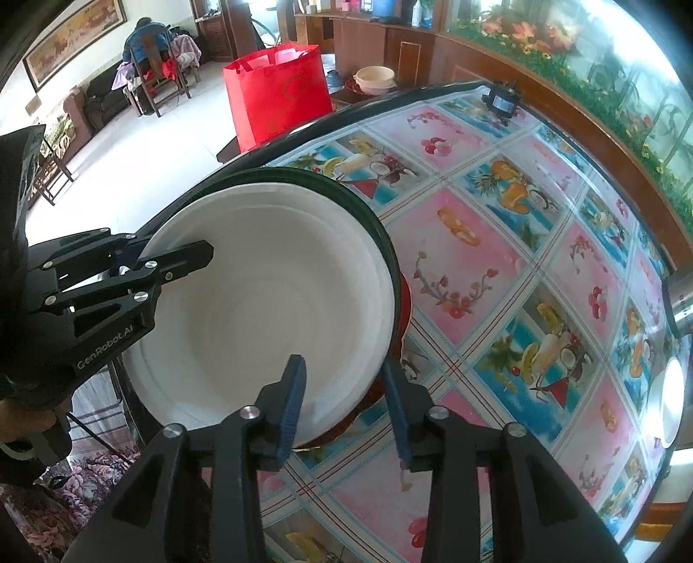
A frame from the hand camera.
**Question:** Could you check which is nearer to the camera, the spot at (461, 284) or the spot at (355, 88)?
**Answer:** spot at (461, 284)

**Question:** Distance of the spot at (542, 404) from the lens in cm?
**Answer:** 17.5

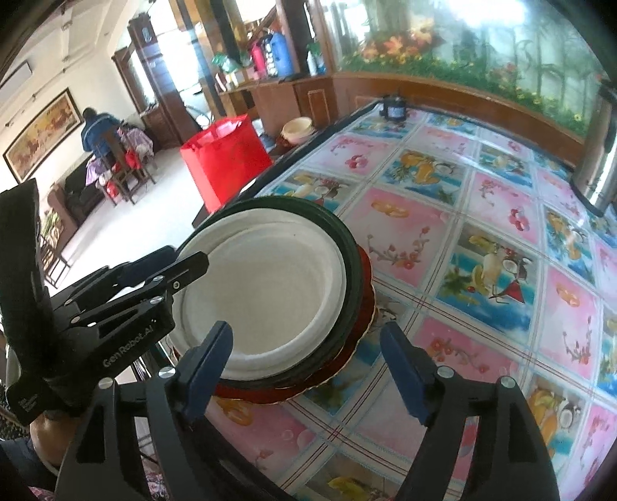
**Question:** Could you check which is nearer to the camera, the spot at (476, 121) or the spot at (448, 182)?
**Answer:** spot at (448, 182)

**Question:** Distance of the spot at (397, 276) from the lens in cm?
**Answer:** 23.7

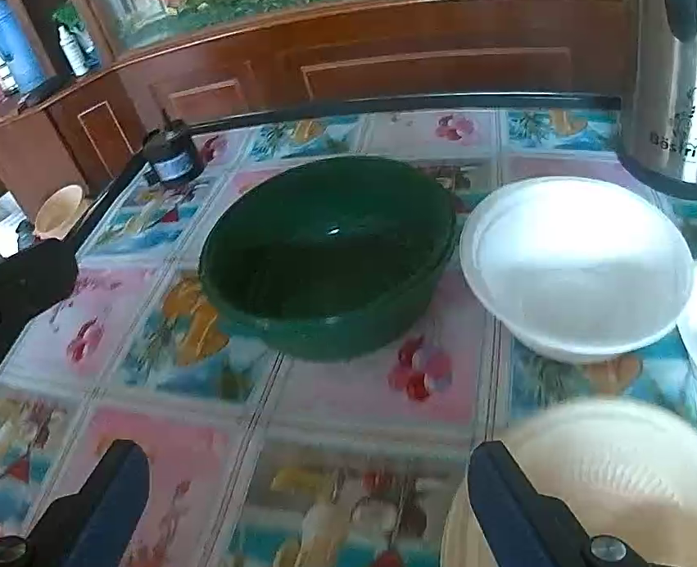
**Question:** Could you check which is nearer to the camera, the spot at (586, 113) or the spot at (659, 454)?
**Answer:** spot at (659, 454)

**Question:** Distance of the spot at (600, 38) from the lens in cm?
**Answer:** 96.2

